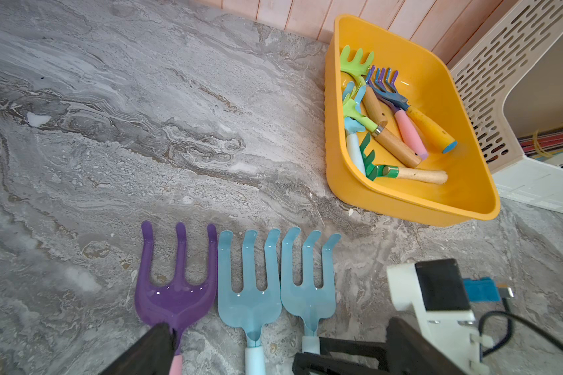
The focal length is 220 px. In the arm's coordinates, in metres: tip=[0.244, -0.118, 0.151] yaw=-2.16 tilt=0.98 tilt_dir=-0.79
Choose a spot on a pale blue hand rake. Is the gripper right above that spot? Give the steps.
Pale blue hand rake: pixel (250, 308)
Where the gripper would land: (238, 328)
Gap right in the picture ≈ 0.011 m
Gap up in the picture ≈ 0.017 m
Picture right, in the arm's axes = (cos(yaw), sin(yaw)) = (cos(-2.16), sin(-2.16)) = (-0.556, -0.831)
Picture up, in the arm's axes = (-sin(yaw), cos(yaw)) = (0.831, -0.556)
Move = gap right × picture right + gap up × picture up = 0.011 × (-0.556, -0.831) + 0.017 × (0.831, -0.556) = (0.008, -0.019) m
New position = tip + move = (0.244, -0.118) + (0.008, -0.019) = (0.252, -0.137) m
Length of the move = √(0.008² + (-0.019)²) = 0.021 m
Lined up (within 0.02 m)? 0.021 ≥ 0.02, so no
